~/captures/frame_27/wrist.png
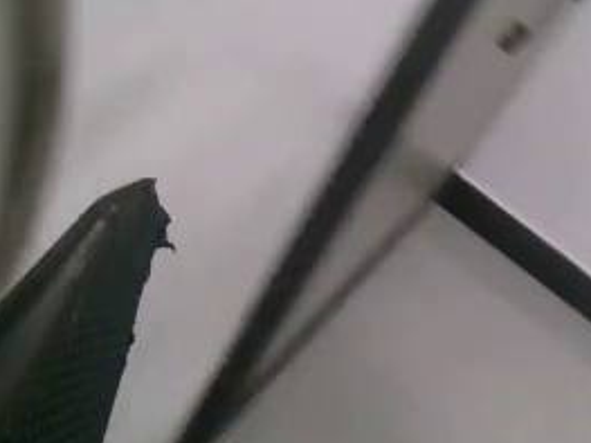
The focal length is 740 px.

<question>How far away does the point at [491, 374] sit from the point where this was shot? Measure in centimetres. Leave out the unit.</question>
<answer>103.3</answer>
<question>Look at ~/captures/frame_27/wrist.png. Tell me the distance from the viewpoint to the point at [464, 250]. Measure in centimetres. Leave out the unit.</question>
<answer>120.9</answer>
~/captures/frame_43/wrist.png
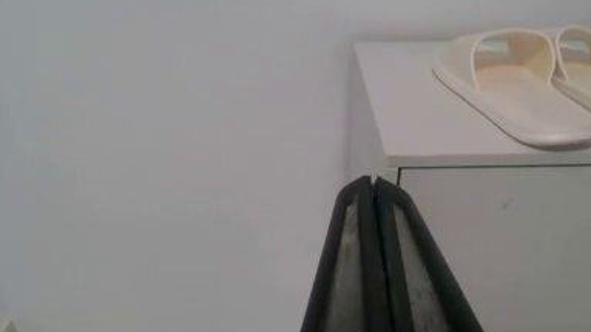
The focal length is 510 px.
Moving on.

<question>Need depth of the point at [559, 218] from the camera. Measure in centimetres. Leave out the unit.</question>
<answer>33.1</answer>
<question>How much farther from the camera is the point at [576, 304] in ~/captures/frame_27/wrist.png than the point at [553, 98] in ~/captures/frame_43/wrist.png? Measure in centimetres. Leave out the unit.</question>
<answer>83.7</answer>
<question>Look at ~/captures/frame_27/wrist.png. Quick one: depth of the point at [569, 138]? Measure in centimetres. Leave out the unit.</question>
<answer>108.2</answer>
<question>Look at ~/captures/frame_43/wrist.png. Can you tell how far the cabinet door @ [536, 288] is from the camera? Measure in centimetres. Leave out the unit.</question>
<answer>36.3</answer>
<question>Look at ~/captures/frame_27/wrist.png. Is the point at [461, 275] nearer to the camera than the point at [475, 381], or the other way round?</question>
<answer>point at [475, 381]</answer>
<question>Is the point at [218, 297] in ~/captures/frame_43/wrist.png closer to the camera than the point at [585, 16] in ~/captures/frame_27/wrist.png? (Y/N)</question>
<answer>Y</answer>
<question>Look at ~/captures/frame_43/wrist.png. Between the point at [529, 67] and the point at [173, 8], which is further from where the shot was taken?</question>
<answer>point at [173, 8]</answer>
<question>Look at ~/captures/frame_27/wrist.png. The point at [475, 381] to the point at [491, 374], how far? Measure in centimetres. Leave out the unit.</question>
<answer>3.7</answer>
